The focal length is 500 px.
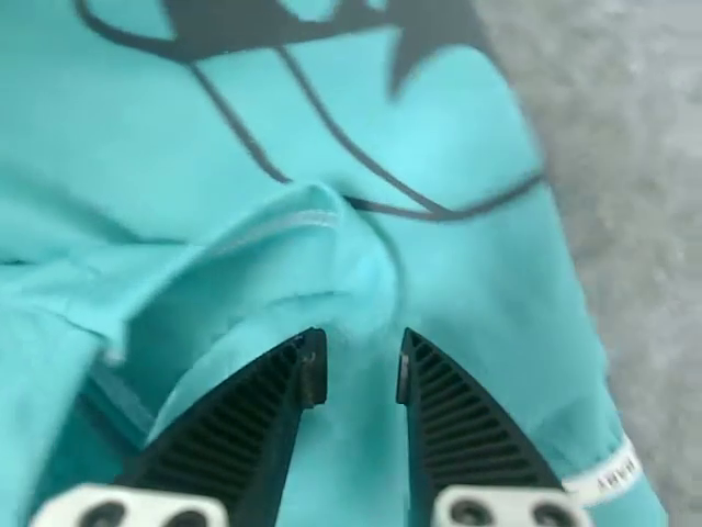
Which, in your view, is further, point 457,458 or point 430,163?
point 430,163

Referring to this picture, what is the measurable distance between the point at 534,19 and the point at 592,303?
9.1cm

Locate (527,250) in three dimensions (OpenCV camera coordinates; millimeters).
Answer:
(50, -2, 138)

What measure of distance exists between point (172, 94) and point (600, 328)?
0.151 m

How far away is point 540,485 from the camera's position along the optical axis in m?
0.079

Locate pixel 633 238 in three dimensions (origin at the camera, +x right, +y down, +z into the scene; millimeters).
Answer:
(94, -7, 163)

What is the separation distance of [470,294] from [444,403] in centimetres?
4.4

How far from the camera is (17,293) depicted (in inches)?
4.87

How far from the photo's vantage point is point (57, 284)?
12.4 centimetres

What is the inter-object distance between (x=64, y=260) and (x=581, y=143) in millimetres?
149

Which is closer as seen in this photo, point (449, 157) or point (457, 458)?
point (457, 458)

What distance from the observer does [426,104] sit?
0.132 m

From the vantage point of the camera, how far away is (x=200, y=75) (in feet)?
0.407

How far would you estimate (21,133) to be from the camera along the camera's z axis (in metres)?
0.119

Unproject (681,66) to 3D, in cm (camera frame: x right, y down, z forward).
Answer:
(10.3, -5.9, 15.2)

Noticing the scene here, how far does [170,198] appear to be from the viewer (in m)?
0.126

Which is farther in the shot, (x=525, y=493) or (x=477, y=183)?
(x=477, y=183)

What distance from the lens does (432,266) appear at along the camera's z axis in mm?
136

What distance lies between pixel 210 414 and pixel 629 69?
0.492ft

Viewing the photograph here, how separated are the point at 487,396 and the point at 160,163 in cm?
9.4

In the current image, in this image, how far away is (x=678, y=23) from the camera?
148mm
